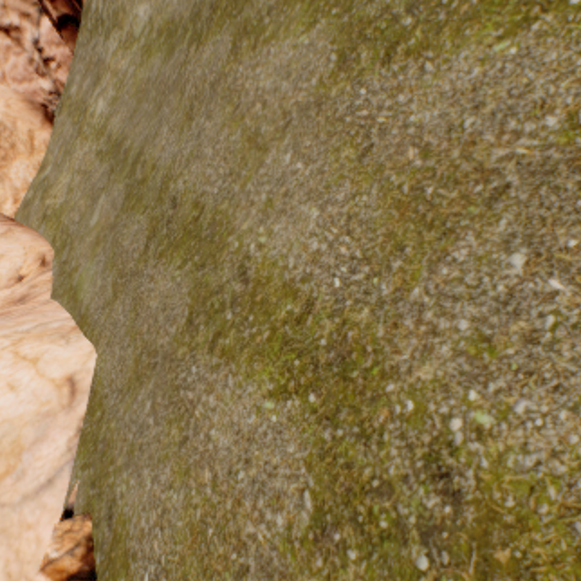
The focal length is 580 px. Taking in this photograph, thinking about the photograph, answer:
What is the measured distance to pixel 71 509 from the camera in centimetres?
731

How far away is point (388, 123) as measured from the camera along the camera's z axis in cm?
507

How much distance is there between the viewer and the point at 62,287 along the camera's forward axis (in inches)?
541

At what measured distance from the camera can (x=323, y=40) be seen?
648 cm

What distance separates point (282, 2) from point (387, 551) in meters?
6.78

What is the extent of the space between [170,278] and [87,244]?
6743mm

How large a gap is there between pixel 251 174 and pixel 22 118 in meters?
24.9

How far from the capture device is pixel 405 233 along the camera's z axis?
433cm

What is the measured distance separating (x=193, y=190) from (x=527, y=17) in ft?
15.0

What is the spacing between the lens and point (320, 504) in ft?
12.9

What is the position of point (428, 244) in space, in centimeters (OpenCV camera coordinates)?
(88, -31, 413)

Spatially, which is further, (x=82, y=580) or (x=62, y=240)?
(x=62, y=240)

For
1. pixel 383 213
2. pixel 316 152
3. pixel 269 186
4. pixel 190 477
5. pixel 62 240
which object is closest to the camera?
pixel 383 213

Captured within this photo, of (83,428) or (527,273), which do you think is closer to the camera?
(527,273)

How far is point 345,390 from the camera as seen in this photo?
4.18 meters

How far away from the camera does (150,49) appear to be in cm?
1569

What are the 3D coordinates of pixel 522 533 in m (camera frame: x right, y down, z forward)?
(1.04, 1.14, 2.96)

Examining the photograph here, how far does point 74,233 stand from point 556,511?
1414 cm

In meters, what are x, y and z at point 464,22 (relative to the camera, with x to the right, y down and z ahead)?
(1.28, -2.07, 4.84)

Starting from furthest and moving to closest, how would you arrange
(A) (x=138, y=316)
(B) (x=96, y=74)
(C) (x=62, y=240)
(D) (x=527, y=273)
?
(B) (x=96, y=74) → (C) (x=62, y=240) → (A) (x=138, y=316) → (D) (x=527, y=273)

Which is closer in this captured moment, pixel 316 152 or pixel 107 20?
pixel 316 152

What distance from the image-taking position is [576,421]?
301 cm

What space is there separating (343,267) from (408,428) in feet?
4.78
